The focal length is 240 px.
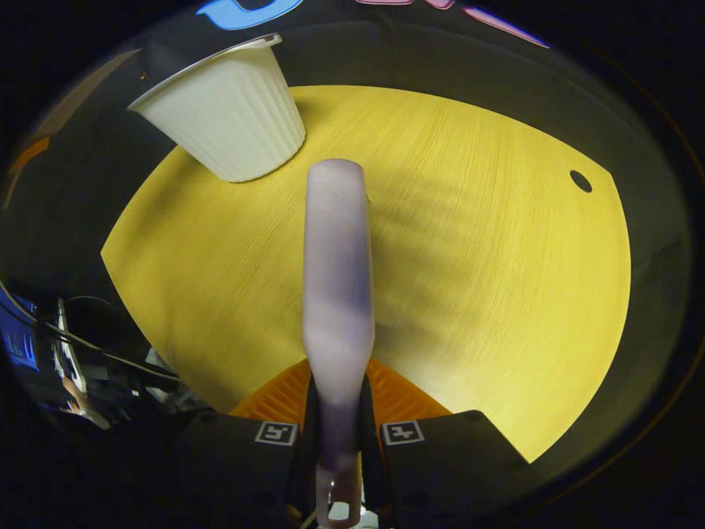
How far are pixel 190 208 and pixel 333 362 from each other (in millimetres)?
319

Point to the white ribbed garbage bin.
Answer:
(230, 117)

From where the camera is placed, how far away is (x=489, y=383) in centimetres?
17.3

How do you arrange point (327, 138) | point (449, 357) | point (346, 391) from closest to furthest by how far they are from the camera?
point (346, 391) < point (449, 357) < point (327, 138)

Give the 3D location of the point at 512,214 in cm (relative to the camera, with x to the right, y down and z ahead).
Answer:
(18.3, -6.4, 21.7)

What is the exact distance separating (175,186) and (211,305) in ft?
0.849

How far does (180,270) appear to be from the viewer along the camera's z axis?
0.805ft

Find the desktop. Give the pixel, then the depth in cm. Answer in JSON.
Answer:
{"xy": [487, 257], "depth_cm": 20.8}

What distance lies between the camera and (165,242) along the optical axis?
26.2 centimetres

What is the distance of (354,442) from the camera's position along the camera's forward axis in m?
0.088

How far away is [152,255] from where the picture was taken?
0.260 metres

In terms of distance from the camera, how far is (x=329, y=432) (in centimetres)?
9.0

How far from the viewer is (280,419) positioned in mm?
74

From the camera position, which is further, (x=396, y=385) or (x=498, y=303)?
(x=498, y=303)

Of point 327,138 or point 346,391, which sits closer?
point 346,391

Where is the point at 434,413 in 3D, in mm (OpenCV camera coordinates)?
(38, 73, 79)

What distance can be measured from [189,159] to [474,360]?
21.42 inches

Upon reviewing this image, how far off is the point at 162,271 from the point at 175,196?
5.70 inches

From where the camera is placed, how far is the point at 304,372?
0.117m
